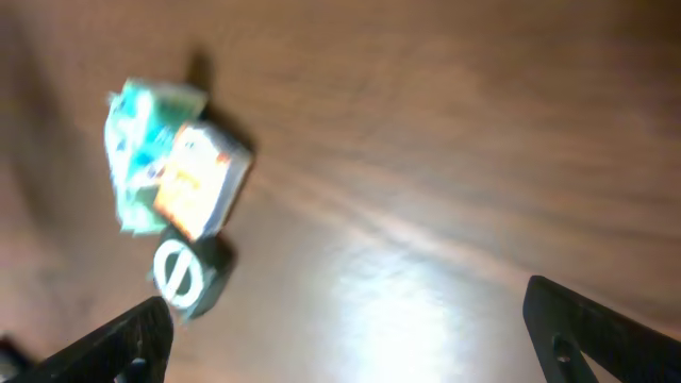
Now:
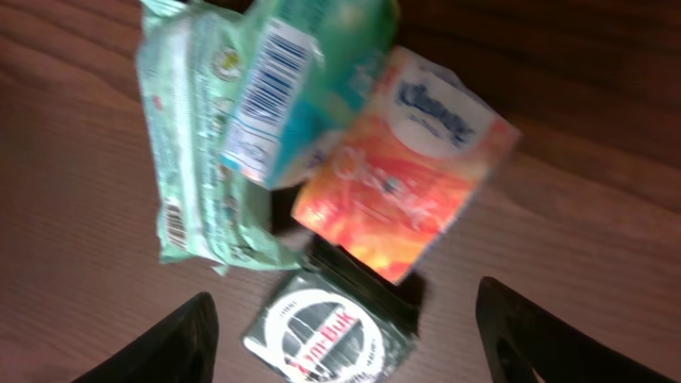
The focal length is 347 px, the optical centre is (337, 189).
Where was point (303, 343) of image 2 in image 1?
[171, 273]
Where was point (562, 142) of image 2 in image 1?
[275, 166]
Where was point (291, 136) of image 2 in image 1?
[131, 164]
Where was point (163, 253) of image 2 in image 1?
[122, 224]
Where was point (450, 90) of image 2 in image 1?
[202, 142]
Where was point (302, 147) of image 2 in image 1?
[138, 169]
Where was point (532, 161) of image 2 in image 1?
[265, 176]
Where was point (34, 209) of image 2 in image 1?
[80, 202]
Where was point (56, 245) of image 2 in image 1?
[89, 222]
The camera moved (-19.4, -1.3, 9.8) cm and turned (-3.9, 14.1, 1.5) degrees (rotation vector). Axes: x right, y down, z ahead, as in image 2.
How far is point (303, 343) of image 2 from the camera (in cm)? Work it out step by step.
In image 1: (171, 273)
Lens distortion: small
Corrected for the turn = (171, 273) rotated by (3.9, -14.1, -1.5) degrees = (56, 266)
Disparity in x = 56 − 303 = -247 px
Pixels from centre = 56 − 337 = -281 px
Depth = (focal length × move right − pixels from centre × move ahead) ÷ disparity = (347 × (-19.4) − (-281) × 9.8) ÷ (-247) = (-6731.8 − (-2753.8)) ÷ (-247) = -3978 ÷ (-247) = 16.1 cm
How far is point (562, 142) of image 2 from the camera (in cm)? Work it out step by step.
In image 1: (275, 166)
Lens distortion: small
Corrected for the turn = (275, 166) rotated by (3.9, -14.1, -1.5) degrees = (179, 142)
Disparity in x = 179 − 562 = -383 px
Pixels from centre = 179 − 337 = -158 px
Depth = (focal length × move right − pixels from centre × move ahead) ÷ disparity = (347 × (-19.4) − (-158) × 9.8) ÷ (-383) = (-6731.8 − (-1548.4)) ÷ (-383) = -5183.4 ÷ (-383) = 13.5 cm
